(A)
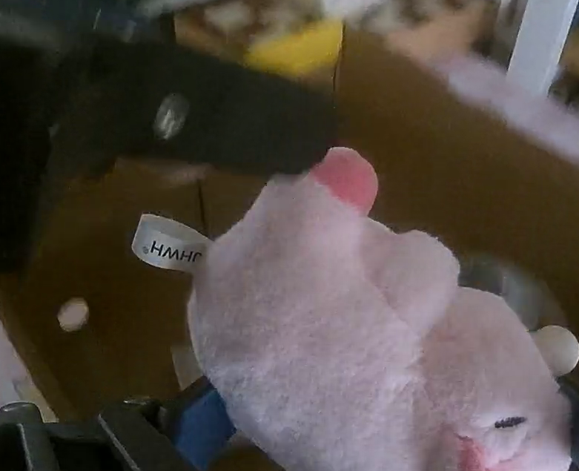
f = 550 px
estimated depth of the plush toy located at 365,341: 10 cm
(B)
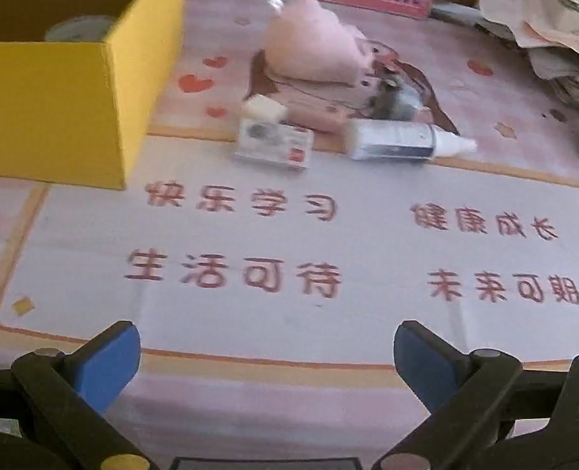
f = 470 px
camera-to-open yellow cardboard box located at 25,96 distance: 26 cm
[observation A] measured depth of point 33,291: 24 cm
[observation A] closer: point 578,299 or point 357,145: Point 578,299
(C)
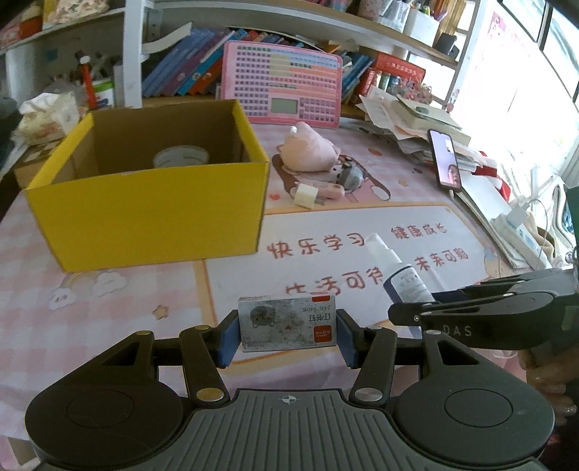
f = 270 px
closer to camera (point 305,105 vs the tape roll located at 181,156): The tape roll located at 181,156
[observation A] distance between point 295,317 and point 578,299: 19 cm
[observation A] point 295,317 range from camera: 11 cm
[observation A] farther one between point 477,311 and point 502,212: Point 502,212
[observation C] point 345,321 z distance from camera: 12 cm
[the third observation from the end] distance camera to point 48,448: 8 cm
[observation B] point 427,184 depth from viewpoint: 38 cm
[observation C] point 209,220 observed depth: 25 cm
